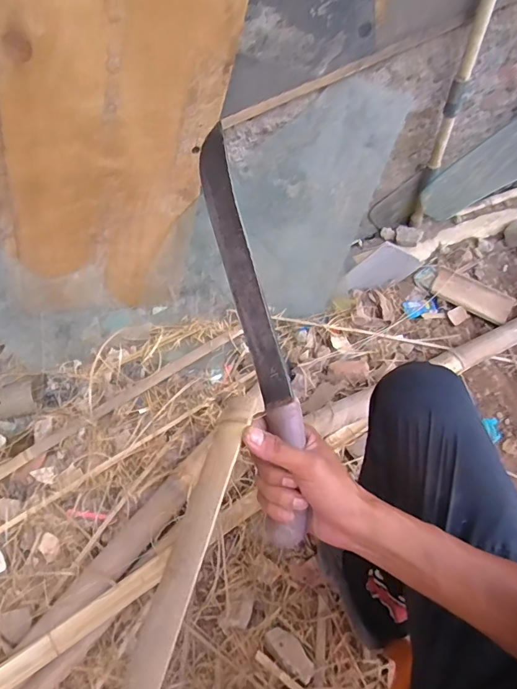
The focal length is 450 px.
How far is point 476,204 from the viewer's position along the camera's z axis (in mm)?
1271

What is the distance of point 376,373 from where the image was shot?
3.442 feet

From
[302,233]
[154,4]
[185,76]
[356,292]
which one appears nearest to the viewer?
[154,4]

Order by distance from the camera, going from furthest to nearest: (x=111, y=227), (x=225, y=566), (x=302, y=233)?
(x=302, y=233) → (x=111, y=227) → (x=225, y=566)

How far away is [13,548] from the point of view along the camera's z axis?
0.868 metres

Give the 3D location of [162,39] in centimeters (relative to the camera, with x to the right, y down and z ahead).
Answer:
(-14.7, -46.5, 68.1)

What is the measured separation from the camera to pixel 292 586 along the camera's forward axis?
0.824 meters

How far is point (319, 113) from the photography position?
34.58 inches

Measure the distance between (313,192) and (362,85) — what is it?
21.9cm

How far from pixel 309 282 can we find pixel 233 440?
2.640 ft

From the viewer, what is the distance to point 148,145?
0.808 metres

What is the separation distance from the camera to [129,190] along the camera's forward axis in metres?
0.883

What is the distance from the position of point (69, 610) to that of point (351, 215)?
97.7 centimetres

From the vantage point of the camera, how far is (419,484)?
0.501 metres

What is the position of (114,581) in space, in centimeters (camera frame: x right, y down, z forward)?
(-25.4, 42.0, 79.2)

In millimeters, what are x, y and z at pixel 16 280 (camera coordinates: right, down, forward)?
(-515, -135, 951)

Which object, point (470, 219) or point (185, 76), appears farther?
point (470, 219)

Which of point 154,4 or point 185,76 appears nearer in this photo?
point 154,4

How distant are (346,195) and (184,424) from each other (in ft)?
2.039

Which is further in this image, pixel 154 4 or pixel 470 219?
pixel 470 219

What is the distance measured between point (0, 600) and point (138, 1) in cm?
102.4

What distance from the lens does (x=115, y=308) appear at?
1.058 metres

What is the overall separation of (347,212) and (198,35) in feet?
1.580
